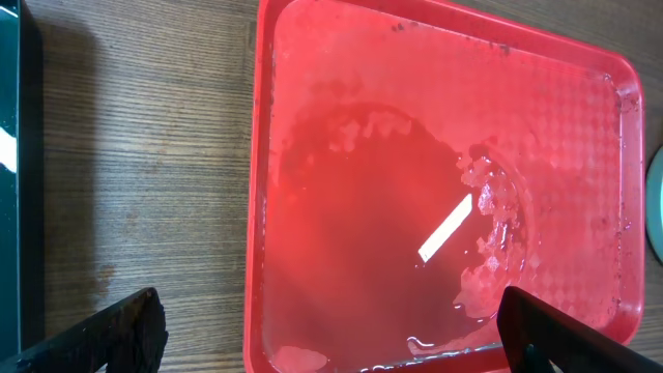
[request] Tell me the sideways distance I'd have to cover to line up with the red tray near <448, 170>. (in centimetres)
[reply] Roughly 9.6 cm right for the red tray near <448, 170>.
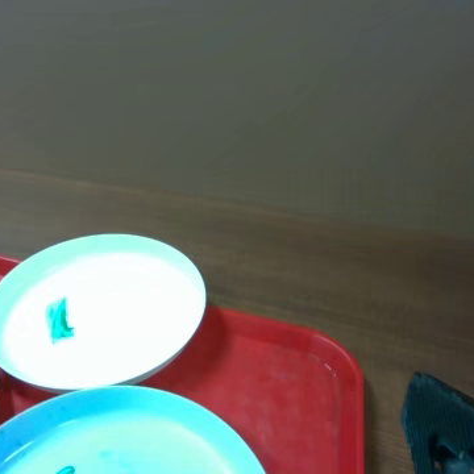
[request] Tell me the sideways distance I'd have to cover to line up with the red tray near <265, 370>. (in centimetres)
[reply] Roughly 5.2 cm right for the red tray near <265, 370>.
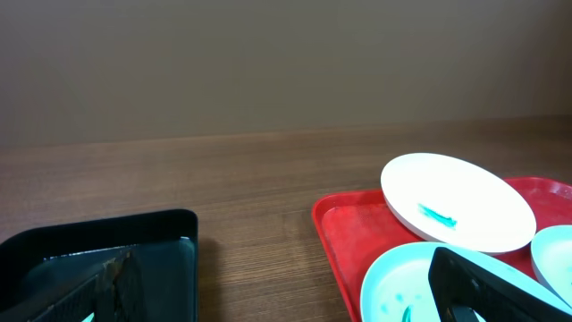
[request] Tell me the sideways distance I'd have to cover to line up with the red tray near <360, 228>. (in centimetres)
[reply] Roughly 9.3 cm right for the red tray near <360, 228>.
